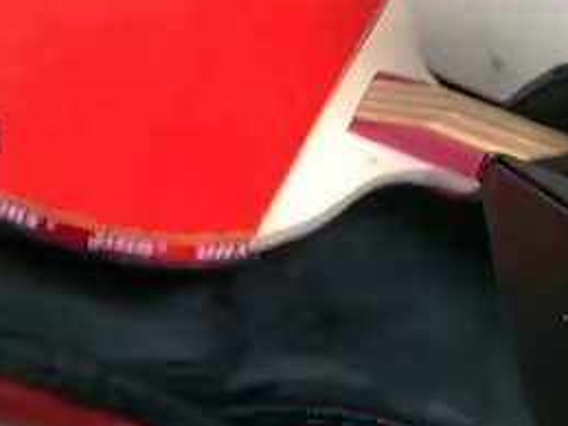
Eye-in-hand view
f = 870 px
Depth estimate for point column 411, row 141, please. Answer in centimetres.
22.7 centimetres
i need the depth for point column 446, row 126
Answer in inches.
8.9 inches
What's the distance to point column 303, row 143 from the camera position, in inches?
9.0 inches
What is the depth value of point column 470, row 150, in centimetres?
22.5 centimetres
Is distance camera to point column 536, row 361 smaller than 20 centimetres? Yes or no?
yes
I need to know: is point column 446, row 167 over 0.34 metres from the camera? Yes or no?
no
